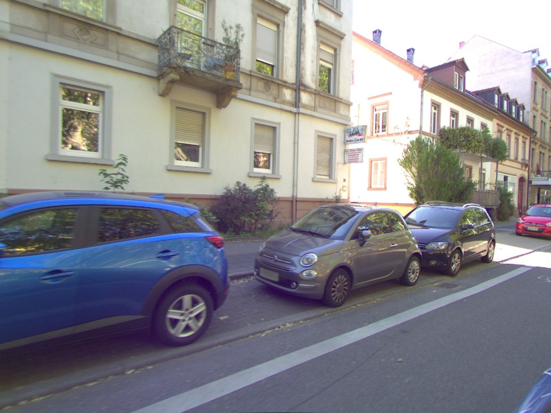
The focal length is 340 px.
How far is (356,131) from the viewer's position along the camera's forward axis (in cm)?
1450

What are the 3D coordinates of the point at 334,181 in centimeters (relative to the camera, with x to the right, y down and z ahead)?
(255, -102, 1457)

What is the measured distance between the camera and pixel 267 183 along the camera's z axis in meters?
12.5

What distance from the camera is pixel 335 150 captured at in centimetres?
1453

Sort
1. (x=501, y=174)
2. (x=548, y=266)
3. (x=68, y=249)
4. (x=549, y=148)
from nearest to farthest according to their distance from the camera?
1. (x=68, y=249)
2. (x=548, y=266)
3. (x=501, y=174)
4. (x=549, y=148)

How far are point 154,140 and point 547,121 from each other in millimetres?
43240

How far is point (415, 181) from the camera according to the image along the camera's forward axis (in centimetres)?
1943

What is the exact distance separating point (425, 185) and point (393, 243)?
13.7 metres

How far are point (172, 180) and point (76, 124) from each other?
22.3ft

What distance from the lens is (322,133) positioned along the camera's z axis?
14004mm

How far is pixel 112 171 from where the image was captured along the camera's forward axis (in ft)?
28.6

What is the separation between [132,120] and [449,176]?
1549cm

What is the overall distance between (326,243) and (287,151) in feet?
27.0

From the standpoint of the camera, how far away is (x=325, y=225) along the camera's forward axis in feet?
19.6

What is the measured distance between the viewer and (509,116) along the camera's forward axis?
28.0 meters

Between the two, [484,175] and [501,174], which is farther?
[501,174]

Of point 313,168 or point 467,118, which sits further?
point 467,118

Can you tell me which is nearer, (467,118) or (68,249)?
(68,249)

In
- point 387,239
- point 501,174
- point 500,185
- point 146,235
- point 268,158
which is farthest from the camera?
point 501,174

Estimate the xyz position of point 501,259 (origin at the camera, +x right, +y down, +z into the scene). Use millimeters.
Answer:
(6557, 1467, 9816)

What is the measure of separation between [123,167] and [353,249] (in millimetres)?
6835

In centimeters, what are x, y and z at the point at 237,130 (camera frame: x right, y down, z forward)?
(-129, -246, 1151)

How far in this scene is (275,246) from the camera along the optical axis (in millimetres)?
5517
